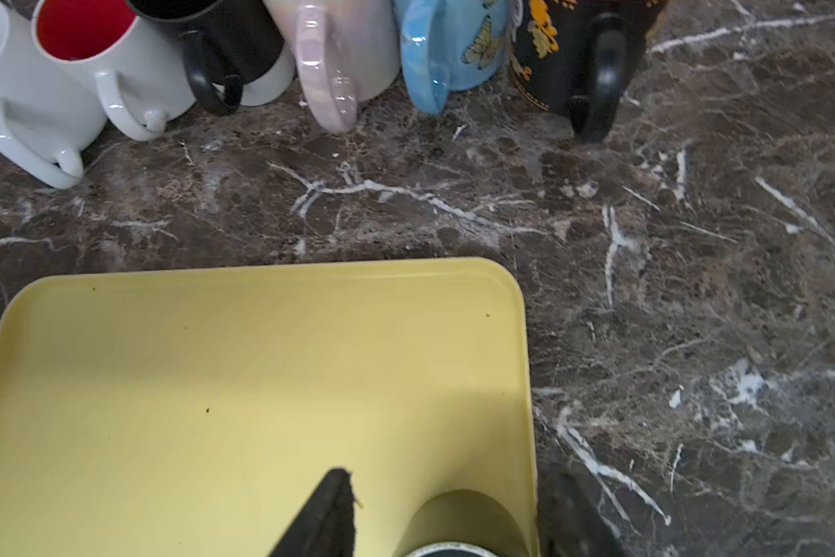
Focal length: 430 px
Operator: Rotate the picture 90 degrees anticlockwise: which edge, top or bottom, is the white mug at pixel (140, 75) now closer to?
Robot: bottom
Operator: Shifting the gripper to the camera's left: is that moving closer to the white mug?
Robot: yes
